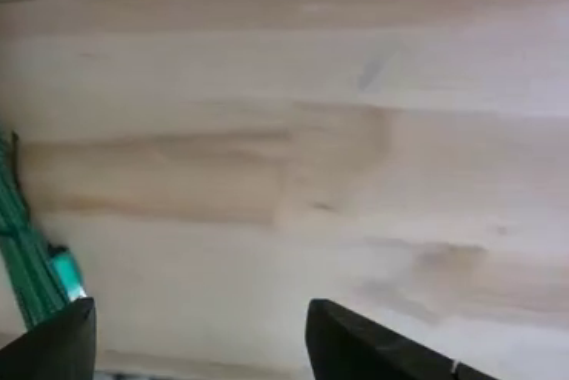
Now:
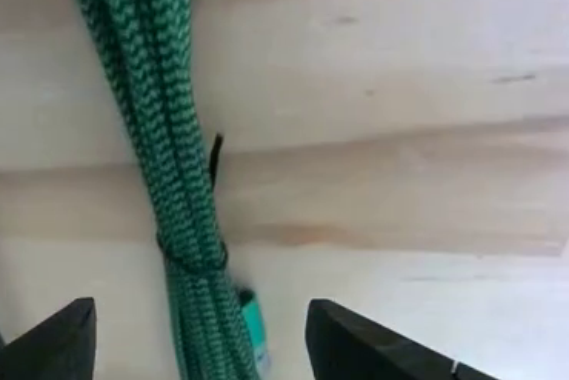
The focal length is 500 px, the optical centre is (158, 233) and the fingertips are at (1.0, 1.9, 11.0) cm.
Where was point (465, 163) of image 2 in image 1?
[195, 160]
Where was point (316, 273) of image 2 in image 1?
[108, 233]
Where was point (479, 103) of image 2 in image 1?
[195, 120]
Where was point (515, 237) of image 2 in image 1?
[240, 212]
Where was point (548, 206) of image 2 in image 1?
[255, 192]
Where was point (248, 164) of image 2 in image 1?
[41, 152]
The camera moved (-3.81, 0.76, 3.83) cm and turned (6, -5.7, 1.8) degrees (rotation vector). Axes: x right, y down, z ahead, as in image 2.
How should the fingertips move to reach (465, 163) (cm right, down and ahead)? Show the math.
Match in image 1: (195, 160)
Lens distortion: small
With the camera's turn undone = (195, 160) rotated by (-6, 5.7, -1.8) degrees = (243, 210)
Parallax in x = 243 - 465 = -222 px
Pixels from centre = 243 - 158 = 85 px
Depth = (focal length · move right - pixels from centre · move ahead) / parallax = (500 · (-3.81) - 85 · 3.83) / (-222) = (-1905 - 325.55) / (-222) = -2230.55 / (-222) = 10.0 cm
Right of the camera = (x - centre x) · depth / focal length = (465 - 158) · 10.0 / 500 = 6.1 cm
Down from the camera = (y - centre y) · depth / focal length = (163 - 233) · 10.0 / 500 = -1.4 cm
From the fingertips = (right, down, depth) - fingertips = (6.1, -1.4, 10.0) - (1.0, 1.9, 11.0) = (5.1, -3.3, -1.0) cm
Between the fingers? no
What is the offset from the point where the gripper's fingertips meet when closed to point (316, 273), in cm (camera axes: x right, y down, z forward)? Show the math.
Match in image 1: (108, 233)
Lens distortion: small
With the camera's turn undone = (108, 233) rotated by (-6, 5.7, -1.8) degrees = (159, 286)
Parallax in x = 159 - 316 = -157 px
Pixels from centre = 159 - 158 = 1 px
Depth = (focal length · move right - pixels from centre · move ahead) / parallax = (500 · (-3.81) - 1 · 3.83) / (-157) = (-1905 - 3.83) / (-157) = -1908.83 / (-157) = 12.2 cm
Right of the camera = (x - centre x) · depth / focal length = (316 - 158) · 12.2 / 500 = 3.9 cm
Down from the camera = (y - centre y) · depth / focal length = (273 - 233) · 12.2 / 500 = 1.0 cm
From the fingertips = (right, down, depth) - fingertips = (3.9, 1.0, 12.2) - (1.0, 1.9, 11.0) = (2.9, -0.9, 1.2) cm
Between the fingers? maybe
